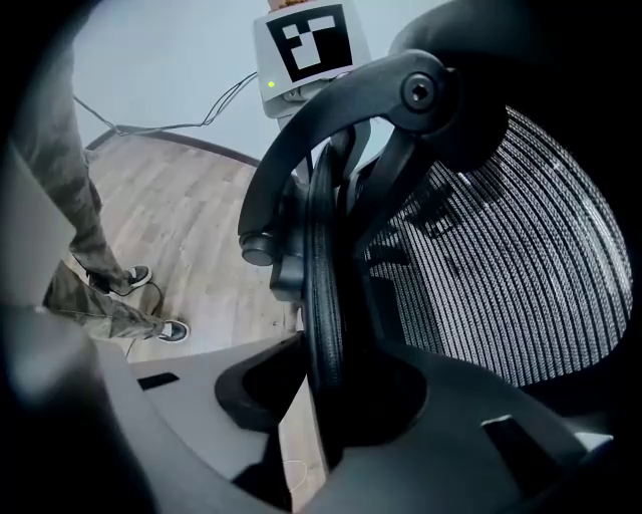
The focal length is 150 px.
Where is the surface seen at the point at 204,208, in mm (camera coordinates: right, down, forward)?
(-888, -359, 925)

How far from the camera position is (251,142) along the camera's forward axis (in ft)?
4.11

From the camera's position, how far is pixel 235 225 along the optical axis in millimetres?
1020

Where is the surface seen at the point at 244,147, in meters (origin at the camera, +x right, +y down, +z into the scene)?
(-0.829, -1.150, 1.274)

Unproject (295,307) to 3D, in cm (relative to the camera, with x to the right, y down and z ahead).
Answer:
(-19.1, 35.3, 99.8)

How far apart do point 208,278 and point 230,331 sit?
339mm

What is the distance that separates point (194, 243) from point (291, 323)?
826 millimetres

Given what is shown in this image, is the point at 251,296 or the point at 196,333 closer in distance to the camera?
the point at 196,333

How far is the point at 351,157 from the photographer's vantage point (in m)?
0.16

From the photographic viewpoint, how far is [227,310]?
75.9 centimetres

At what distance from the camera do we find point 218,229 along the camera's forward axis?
0.93 m

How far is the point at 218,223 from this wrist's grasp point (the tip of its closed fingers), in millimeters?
1166

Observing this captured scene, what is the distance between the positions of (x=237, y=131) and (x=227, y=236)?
1.14m

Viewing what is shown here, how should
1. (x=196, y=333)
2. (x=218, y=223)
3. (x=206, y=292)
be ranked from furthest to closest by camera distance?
(x=218, y=223)
(x=206, y=292)
(x=196, y=333)

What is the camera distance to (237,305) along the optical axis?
2.638 ft

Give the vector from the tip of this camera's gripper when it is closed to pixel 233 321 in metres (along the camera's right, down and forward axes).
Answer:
(-0.509, 0.321, 0.644)

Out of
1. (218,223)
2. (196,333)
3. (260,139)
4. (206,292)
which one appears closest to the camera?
(196,333)

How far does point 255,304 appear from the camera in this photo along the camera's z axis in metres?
0.87

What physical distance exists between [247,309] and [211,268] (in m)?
0.34

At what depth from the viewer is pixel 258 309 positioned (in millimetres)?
863

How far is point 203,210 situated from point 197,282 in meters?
0.55

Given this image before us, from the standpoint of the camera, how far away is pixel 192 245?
785 mm

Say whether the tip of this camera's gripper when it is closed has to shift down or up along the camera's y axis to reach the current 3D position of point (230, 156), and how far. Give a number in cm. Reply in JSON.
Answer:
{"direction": "up", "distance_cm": 112.3}

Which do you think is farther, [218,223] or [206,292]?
[218,223]

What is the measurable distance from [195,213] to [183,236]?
0.21 m

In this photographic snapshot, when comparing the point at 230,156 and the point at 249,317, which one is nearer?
the point at 249,317
